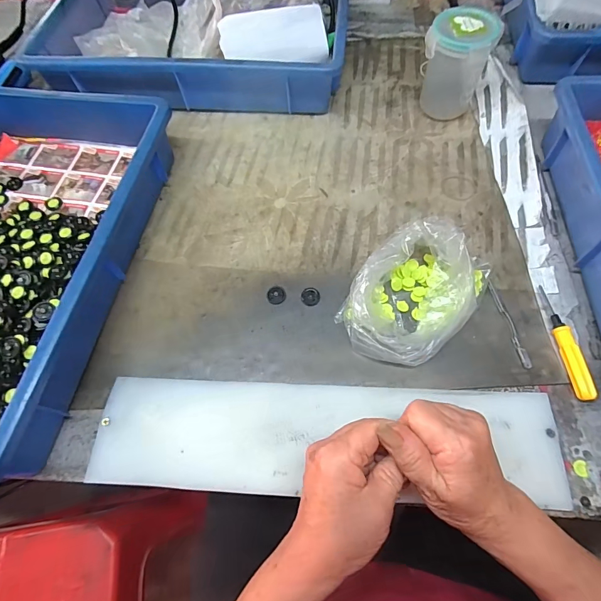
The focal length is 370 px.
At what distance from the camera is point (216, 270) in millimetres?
421

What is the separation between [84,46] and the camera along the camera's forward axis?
525 mm

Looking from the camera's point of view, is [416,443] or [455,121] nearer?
[416,443]

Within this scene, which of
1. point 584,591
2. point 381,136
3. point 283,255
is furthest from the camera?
point 381,136

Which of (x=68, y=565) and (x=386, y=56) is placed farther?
(x=386, y=56)

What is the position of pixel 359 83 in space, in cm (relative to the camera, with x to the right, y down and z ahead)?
(8.7, -32.1, 54.2)

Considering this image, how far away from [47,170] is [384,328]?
0.48 metres

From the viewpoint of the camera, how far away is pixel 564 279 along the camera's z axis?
390 millimetres

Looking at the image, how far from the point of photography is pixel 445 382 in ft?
1.14

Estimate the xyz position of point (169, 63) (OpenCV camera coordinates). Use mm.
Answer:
(-165, -299, 463)

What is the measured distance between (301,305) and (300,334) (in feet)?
0.11

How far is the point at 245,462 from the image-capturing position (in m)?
0.32

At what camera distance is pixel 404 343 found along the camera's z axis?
347mm

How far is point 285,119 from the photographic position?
51.6 centimetres

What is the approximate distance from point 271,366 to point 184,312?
11.4cm

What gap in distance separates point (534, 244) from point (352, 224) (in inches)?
8.07

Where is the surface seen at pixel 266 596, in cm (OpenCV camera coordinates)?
(-2.0, 17.7, 22.1)

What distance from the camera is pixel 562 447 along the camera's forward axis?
1.042 ft

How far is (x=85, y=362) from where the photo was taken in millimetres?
364

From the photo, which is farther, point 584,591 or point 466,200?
point 466,200

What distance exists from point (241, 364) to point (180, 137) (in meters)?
0.34

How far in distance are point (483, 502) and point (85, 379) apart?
0.36m

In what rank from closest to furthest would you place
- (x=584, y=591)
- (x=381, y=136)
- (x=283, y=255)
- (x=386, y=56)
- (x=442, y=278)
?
(x=584, y=591) → (x=442, y=278) → (x=283, y=255) → (x=381, y=136) → (x=386, y=56)
